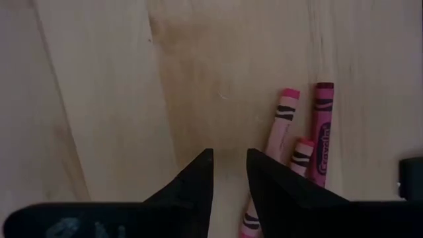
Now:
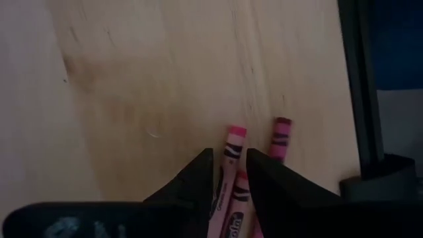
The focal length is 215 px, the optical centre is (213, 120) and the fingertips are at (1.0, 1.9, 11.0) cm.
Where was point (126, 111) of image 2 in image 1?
[200, 74]
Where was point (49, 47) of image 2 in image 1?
[138, 8]
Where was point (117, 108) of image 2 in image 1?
[192, 71]
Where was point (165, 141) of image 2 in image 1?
[231, 103]
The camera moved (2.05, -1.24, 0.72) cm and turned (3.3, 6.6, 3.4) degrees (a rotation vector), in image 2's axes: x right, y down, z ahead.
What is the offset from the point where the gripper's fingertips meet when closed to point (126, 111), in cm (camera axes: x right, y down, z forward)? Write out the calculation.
Same point in image 1: (200, 74)
Lens distortion: small
Corrected for the turn = (200, 74) rotated by (-3.3, -6.6, -3.4) degrees = (173, 88)
Shift in x = 173 − 126 = 47 px
Pixels from centre = 173 − 213 = -40 px
Depth = (focal length × move right − pixels from centre × move ahead) ÷ shift = (215 × 2.05 − (-40) × 0.72) ÷ 47 = (440.75 − (-28.8)) ÷ 47 = 469.55 ÷ 47 = 10.0 cm
Right of the camera = (x − centre x) × depth ÷ focal length = (126 − 213) × 10.0 ÷ 215 = -4.0 cm
Down from the camera = (y − centre y) × depth ÷ focal length = (111 − 120) × 10.0 ÷ 215 = -0.4 cm
From the fingertips = (right, down, depth) − fingertips = (-4.0, -0.4, 10.0) − (1.0, 1.9, 11.0) = (-5.0, -2.3, -1.0) cm
If I closed now, would that point be between the fingertips? no
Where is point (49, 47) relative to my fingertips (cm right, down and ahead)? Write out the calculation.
Same point in image 1: (138, 8)
Lens distortion: small
Corrected for the turn = (138, 8) rotated by (-3.3, -6.6, -3.4) degrees = (105, 24)
Shift in x = 105 − 49 = 56 px
Pixels from centre = 105 − 213 = -108 px
Depth = (focal length × move right − pixels from centre × move ahead) ÷ shift = (215 × 2.05 − (-108) × 0.72) ÷ 56 = (440.75 − (-77.76)) ÷ 56 = 518.51 ÷ 56 = 9.3 cm
Right of the camera = (x − centre x) × depth ÷ focal length = (49 − 213) × 9.3 ÷ 215 = -7.1 cm
Down from the camera = (y − centre y) × depth ÷ focal length = (47 − 120) × 9.3 ÷ 215 = -3.2 cm
From the fingertips = (right, down, depth) − fingertips = (-7.1, -3.2, 9.3) − (1.0, 1.9, 11.0) = (-8.1, -5.1, -1.7) cm
If I closed now, would that point be between the fingertips? no
